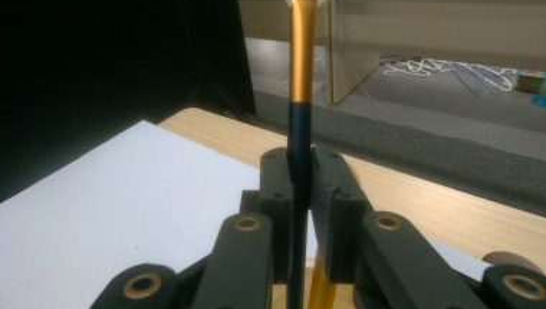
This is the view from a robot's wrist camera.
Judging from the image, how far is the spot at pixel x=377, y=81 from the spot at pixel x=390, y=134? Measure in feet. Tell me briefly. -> It comes to 1.8 feet.
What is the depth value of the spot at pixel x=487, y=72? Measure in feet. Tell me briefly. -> Estimated at 6.0 feet.
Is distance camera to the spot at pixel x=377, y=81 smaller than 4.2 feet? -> no
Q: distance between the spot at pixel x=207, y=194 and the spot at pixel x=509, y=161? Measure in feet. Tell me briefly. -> ~4.4 feet
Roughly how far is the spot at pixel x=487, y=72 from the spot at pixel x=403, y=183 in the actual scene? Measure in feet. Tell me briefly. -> About 6.2 feet.
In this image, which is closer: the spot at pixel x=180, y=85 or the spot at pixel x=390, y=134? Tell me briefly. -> The spot at pixel x=180, y=85, by the look of it.
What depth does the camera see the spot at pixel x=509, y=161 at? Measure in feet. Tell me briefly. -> It's about 4.1 feet away.
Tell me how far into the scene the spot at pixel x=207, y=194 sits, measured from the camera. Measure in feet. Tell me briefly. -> Estimated at 1.2 feet.
